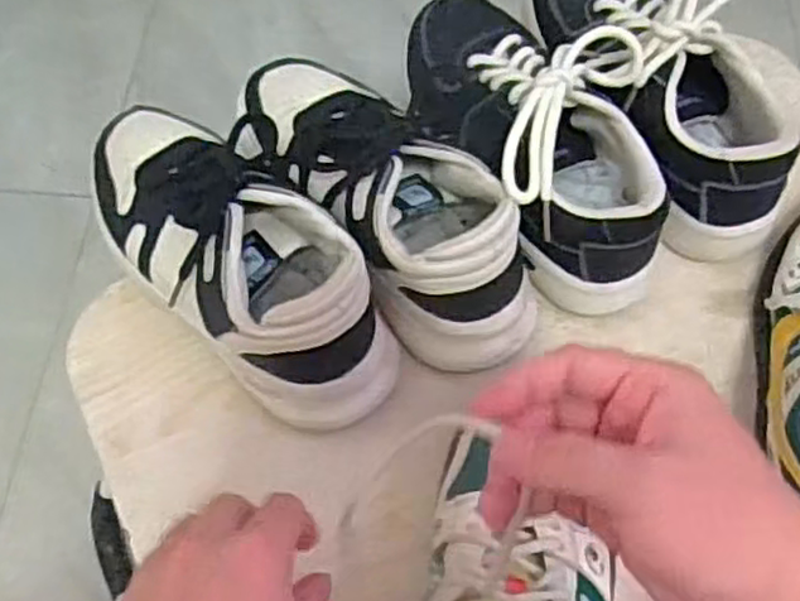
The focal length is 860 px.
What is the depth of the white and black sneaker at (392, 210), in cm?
56.7
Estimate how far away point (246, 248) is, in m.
0.50
